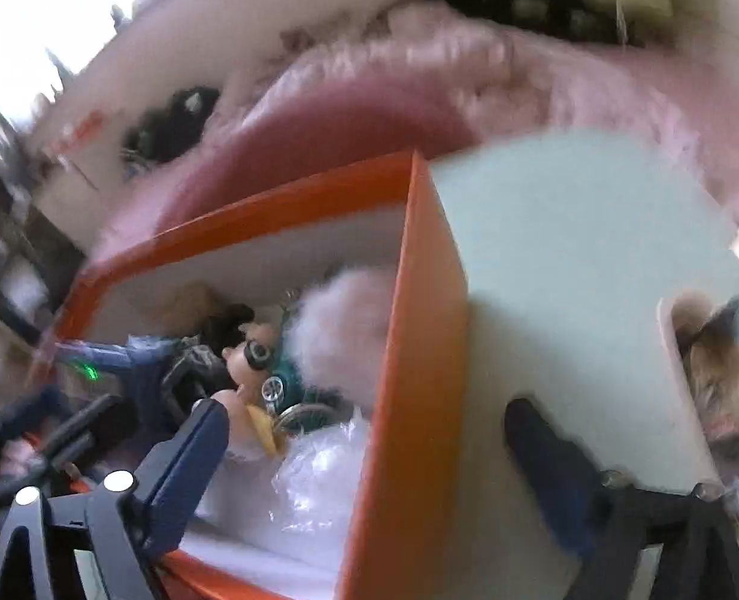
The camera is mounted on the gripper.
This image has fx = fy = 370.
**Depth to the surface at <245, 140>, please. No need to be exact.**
I'd estimate 0.26 meters.

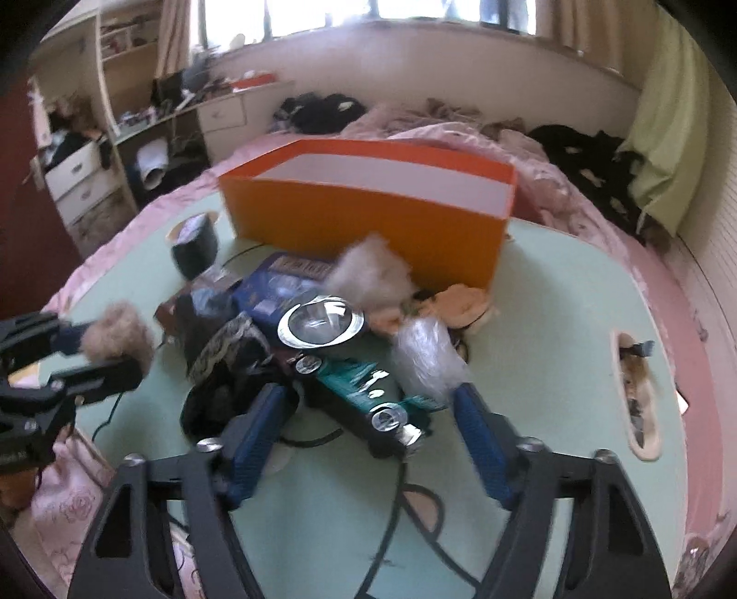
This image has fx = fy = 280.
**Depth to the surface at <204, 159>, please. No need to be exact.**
I'd estimate 1.31 meters.

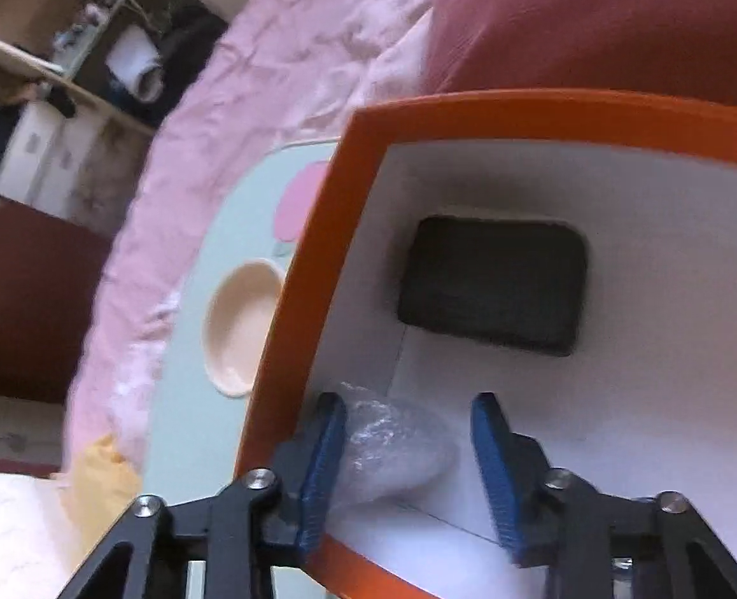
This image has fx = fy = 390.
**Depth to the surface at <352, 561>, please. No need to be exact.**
I'd estimate 0.11 meters.

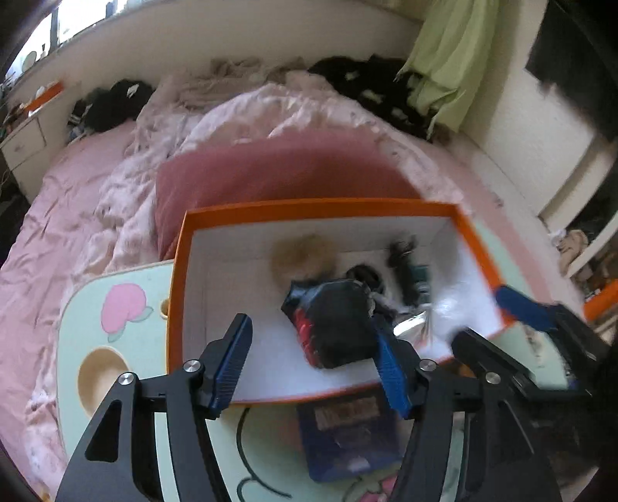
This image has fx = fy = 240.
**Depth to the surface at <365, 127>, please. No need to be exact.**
I'd estimate 0.54 meters.

